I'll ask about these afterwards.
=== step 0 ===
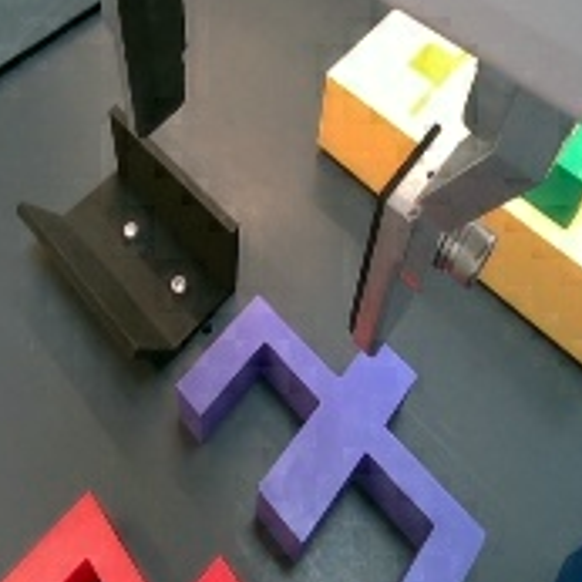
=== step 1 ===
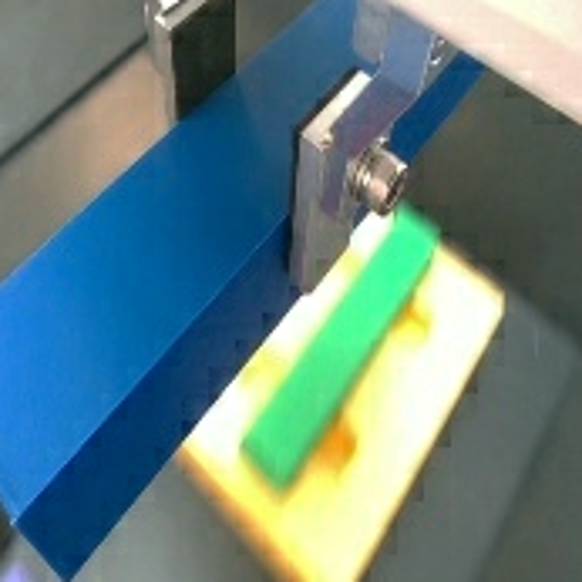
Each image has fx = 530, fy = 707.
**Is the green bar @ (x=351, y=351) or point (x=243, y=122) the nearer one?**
Point (x=243, y=122)

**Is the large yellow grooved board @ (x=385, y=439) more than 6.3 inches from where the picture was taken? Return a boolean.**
True

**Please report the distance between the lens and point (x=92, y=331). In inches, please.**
4.1 inches

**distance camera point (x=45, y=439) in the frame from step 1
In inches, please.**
3.6 inches

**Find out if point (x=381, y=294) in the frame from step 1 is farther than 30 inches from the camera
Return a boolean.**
False

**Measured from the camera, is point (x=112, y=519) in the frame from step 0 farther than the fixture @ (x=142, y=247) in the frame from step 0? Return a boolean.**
False

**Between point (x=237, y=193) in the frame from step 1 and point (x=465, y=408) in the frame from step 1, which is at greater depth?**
Point (x=465, y=408) in the frame from step 1

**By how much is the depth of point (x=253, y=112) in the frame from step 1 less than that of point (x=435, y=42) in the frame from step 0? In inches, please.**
10.9 inches

